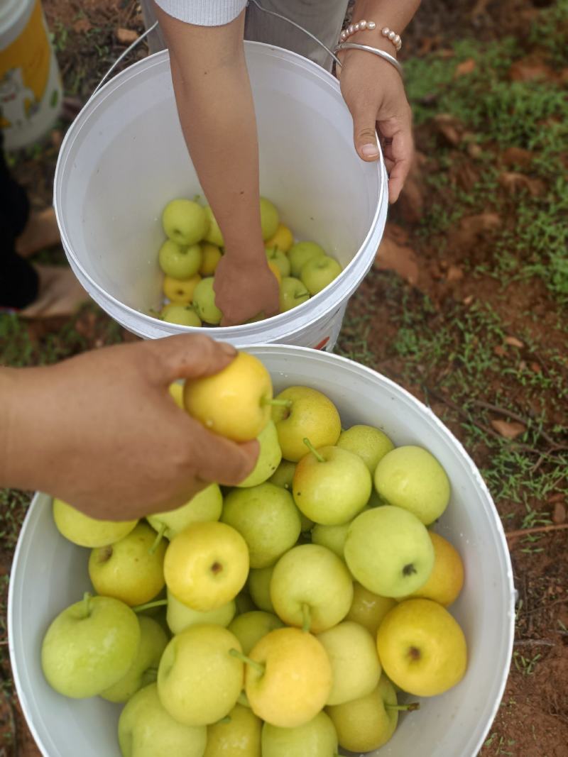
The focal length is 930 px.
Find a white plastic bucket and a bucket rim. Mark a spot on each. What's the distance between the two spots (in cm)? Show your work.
White plastic bucket: pixel (161, 169), depth ~ 96.7 cm
Bucket rim: pixel (235, 330), depth ~ 74.3 cm
Offset in the image plane ~ 19.9 cm
Depth offset = 96.7 - 74.3 = 22.4 cm
Distance = sqrt(offset in the image plane**2 + depth offset**2) = sqrt(19.9**2 + 22.4**2) = 30.0 cm
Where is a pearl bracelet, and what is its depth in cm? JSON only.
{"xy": [371, 26], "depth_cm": 82.2}
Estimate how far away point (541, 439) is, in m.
0.964
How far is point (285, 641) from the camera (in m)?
0.669
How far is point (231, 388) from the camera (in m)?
0.620
